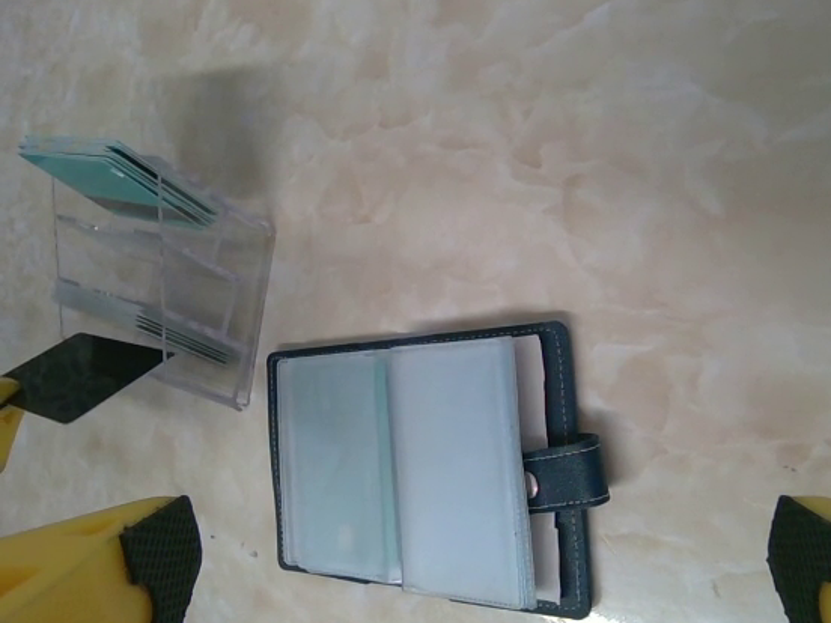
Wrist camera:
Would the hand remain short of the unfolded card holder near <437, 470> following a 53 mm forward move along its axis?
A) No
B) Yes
B
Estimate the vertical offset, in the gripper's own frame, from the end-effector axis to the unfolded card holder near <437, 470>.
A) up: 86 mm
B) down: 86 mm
B
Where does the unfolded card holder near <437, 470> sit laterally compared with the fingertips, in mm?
Left: 17 mm.
